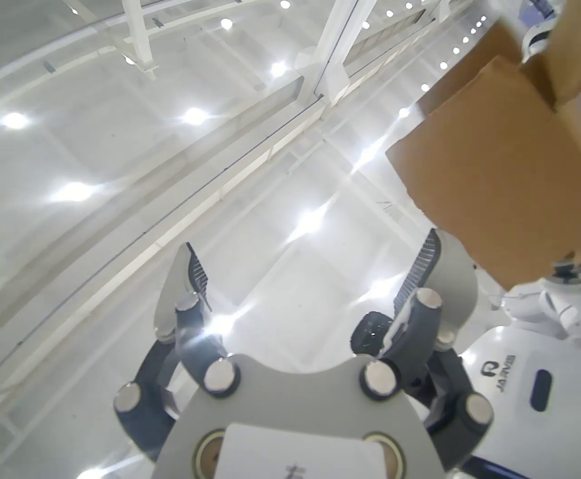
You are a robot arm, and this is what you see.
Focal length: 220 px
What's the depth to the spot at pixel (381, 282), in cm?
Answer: Close to 425.5 centimetres.
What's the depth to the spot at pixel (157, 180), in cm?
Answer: Close to 372.5 centimetres.
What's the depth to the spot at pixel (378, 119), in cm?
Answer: Close to 531.0 centimetres.
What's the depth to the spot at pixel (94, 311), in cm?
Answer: Close to 318.7 centimetres.
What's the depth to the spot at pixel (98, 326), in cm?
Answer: Close to 319.9 centimetres.
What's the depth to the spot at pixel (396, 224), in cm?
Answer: Close to 464.0 centimetres.
